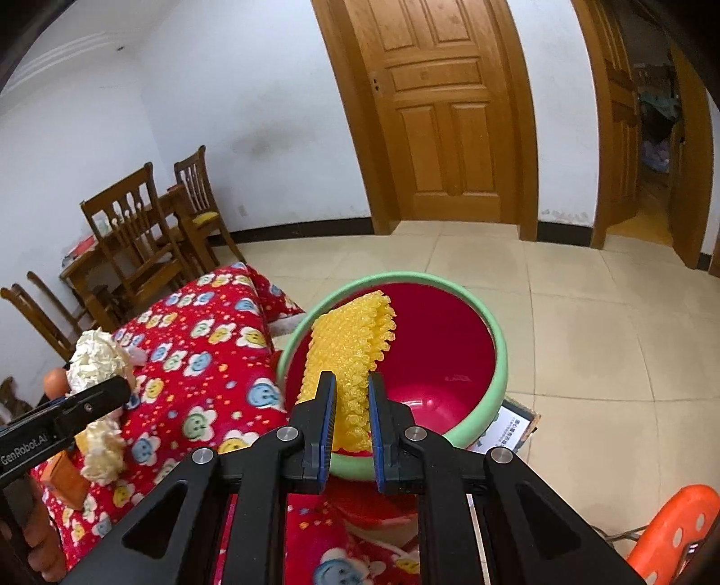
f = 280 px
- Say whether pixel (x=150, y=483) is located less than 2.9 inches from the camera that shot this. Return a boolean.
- False
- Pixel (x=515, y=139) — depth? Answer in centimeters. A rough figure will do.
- 111 centimeters
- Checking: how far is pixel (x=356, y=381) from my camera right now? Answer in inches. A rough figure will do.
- 5 inches
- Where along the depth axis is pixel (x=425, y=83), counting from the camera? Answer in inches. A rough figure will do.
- 44 inches
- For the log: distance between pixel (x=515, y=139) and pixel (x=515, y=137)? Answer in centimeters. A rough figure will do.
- 1 centimeter
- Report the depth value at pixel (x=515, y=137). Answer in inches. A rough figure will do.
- 43 inches
